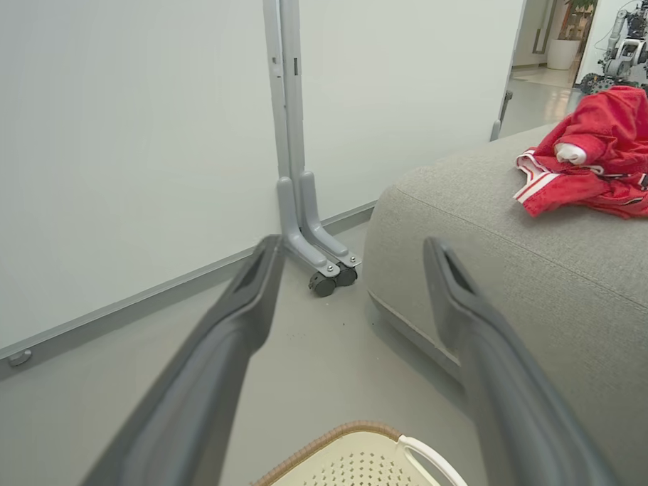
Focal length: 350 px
lens-to-spot at (x=142, y=178) distance (inches) = 25.7
camera range to the spot at (x=182, y=386) (inches) = 2.6
the spot at (x=164, y=87) depth estimate (inches) = 24.0
the spot at (x=607, y=279)–the spot at (x=182, y=386) distance (inches) = 17.9
viewer distance to the spot at (x=563, y=257) (inches) = 15.7
depth of the spot at (x=607, y=279) (inches) = 14.4
depth at the spot at (x=173, y=181) (inches) = 27.2
